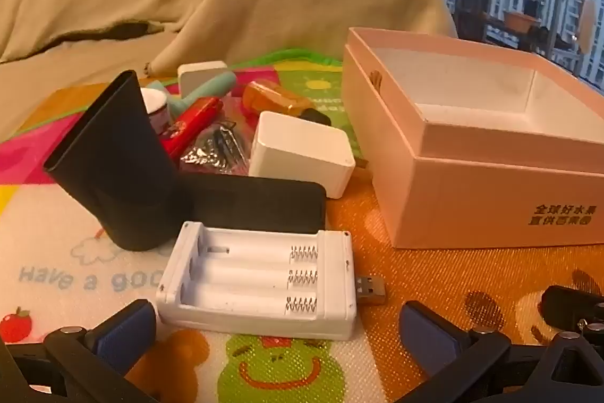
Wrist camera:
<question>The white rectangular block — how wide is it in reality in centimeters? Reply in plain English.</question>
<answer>I'd put it at 5 centimetres.</answer>
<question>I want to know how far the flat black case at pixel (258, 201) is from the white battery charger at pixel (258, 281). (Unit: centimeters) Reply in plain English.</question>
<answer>Approximately 5 centimetres.</answer>
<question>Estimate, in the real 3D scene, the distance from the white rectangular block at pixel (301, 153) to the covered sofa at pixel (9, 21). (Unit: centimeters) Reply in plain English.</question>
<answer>Roughly 104 centimetres in a straight line.</answer>
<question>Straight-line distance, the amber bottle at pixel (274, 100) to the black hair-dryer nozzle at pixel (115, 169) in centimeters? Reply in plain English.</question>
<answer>roughly 15 centimetres</answer>
